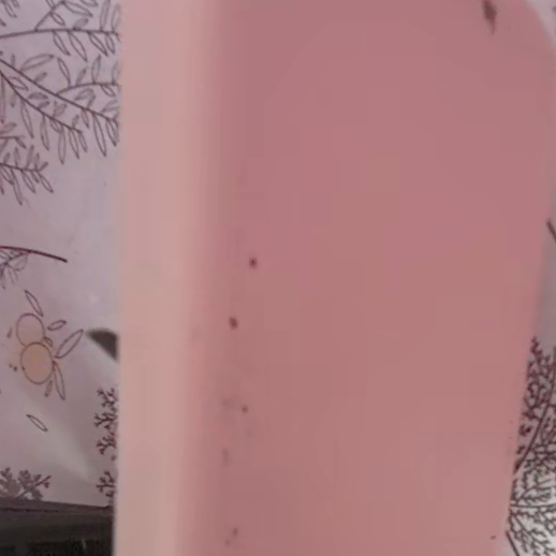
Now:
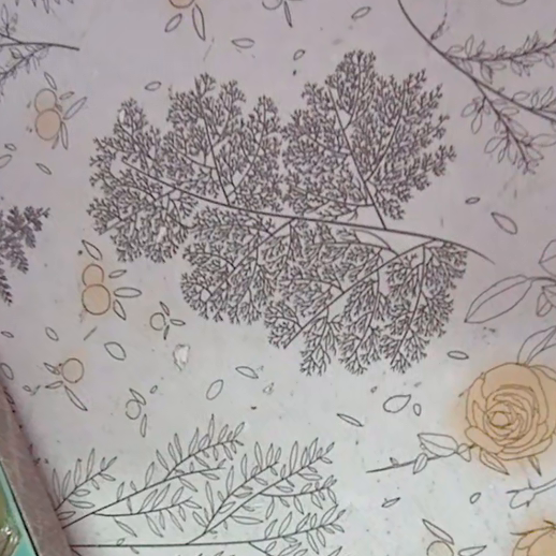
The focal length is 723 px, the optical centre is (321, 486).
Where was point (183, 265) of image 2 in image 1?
out of view
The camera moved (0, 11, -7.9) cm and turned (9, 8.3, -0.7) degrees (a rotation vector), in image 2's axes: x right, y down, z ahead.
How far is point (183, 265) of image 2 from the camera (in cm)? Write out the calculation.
Same point in image 1: out of view, so can't triangulate
Estimated depth ≈ 23.1 cm
